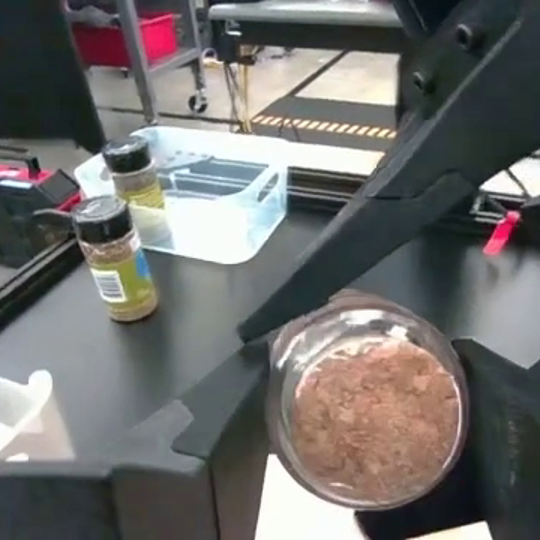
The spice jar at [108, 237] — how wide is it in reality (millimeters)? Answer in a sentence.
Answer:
In reality, the spice jar at [108, 237] is 41 millimeters wide.
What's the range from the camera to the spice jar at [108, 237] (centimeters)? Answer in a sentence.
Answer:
The camera sees the spice jar at [108, 237] at a depth of 37.8 centimeters.
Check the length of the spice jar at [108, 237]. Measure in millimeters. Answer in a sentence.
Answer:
The physical length of the spice jar at [108, 237] comes to roughly 108 millimeters.
